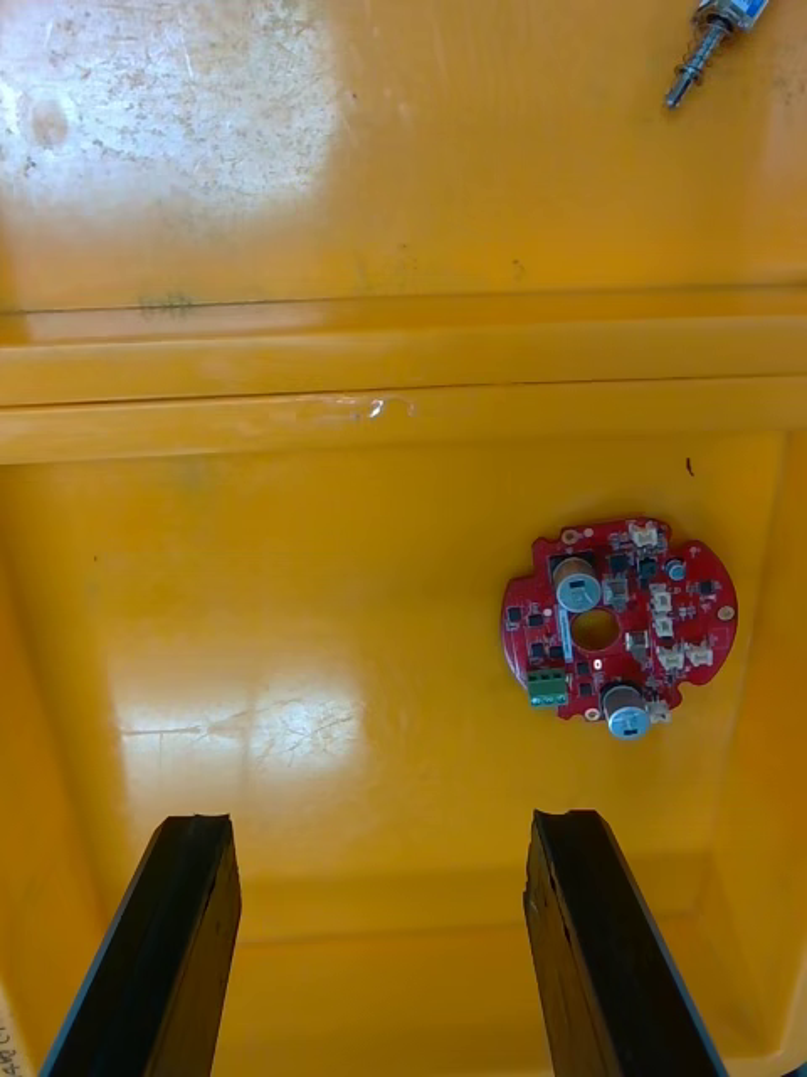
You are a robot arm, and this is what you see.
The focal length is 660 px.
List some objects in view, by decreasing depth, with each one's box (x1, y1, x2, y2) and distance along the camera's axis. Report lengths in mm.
1. red circuit board: [501, 517, 738, 720]; 255 mm
2. yellow plastic bin: [0, 0, 807, 1077]; 221 mm

